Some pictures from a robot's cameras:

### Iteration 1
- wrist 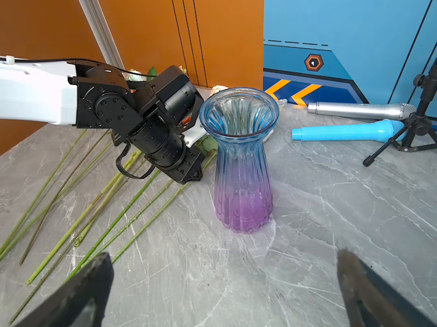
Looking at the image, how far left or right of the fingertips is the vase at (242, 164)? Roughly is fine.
2 cm to the right or so.


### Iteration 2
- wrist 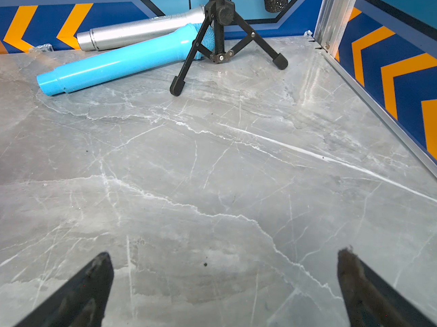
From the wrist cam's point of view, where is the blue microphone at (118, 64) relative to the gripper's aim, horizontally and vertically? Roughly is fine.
15 cm to the left and 3 cm up, then it's aligned.

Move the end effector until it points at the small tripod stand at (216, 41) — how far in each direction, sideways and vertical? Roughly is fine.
That's 2 cm to the left and 5 cm up.

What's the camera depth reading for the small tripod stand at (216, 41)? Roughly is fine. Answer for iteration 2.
Somewhere near 33 cm.

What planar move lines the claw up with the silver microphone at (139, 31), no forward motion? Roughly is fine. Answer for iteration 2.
Needs 14 cm to the left and 6 cm up to point at the silver microphone at (139, 31).

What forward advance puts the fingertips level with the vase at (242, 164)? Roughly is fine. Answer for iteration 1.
It's 20 cm.

